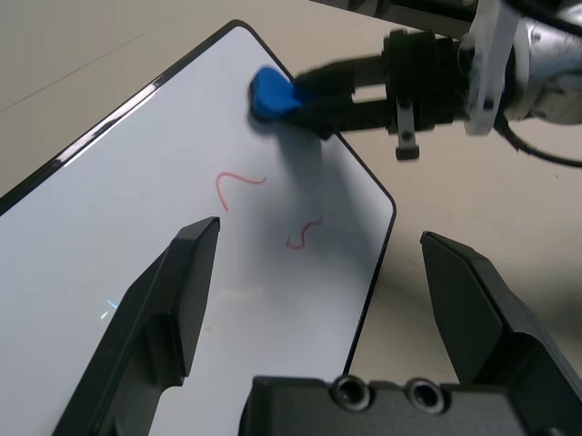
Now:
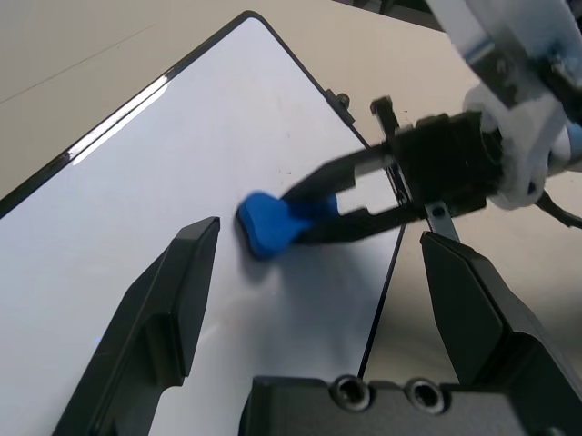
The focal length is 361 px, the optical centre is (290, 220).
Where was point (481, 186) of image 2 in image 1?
moved
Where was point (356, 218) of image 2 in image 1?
moved
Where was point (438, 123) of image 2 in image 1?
moved
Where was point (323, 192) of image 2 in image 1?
moved
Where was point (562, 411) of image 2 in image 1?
on the gripper
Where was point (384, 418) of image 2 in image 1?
on the gripper
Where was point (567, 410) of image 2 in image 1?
on the gripper
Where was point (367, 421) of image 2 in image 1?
on the gripper
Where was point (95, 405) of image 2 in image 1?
on the gripper
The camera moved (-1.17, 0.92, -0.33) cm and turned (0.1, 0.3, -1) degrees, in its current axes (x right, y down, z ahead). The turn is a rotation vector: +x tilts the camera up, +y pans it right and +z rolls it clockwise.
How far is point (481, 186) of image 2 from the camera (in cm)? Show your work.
Match in image 1: it moved, so can't triangulate
Estimated depth ≈ 19.2 cm
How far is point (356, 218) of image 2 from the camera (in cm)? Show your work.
Match in image 1: it moved, so can't triangulate
Estimated depth ≈ 22.2 cm
